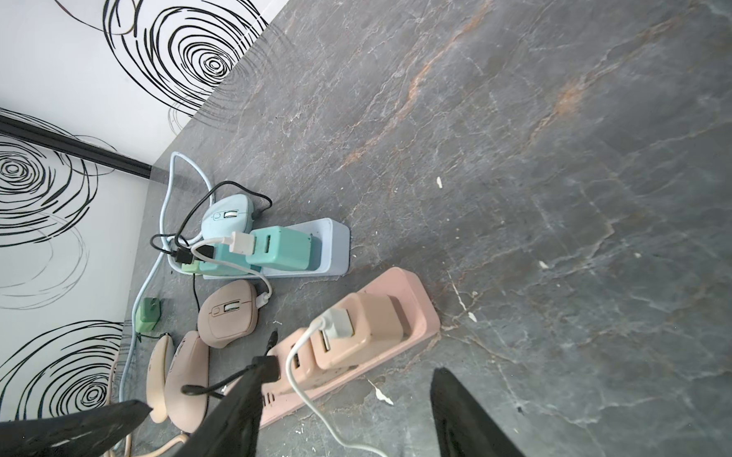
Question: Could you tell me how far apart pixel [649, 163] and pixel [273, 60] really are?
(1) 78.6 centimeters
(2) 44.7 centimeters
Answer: 2

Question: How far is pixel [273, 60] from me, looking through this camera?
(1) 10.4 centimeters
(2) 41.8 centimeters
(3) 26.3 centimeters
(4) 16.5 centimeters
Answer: 2

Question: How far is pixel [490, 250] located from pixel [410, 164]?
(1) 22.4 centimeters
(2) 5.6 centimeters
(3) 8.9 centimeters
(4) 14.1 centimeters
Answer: 3

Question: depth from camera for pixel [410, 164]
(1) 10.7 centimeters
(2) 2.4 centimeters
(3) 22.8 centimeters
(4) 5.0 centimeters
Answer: 3

